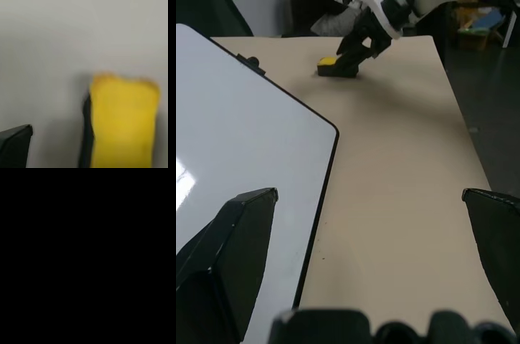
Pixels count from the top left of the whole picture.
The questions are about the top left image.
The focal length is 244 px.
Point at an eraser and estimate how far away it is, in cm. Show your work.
Pixel: (117, 154)
Endpoints: (80, 152), (152, 157)
Apparent size = √((152 - 80)² + (157 - 152)²) = 72 px
Physical size ≈ 3.7 cm
Distance from the camera = focal length × physical size / apparent size = 244 × 3.7 / 72 = 12.5 cm
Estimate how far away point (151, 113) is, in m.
0.128
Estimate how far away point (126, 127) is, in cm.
12.4
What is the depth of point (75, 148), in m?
0.130
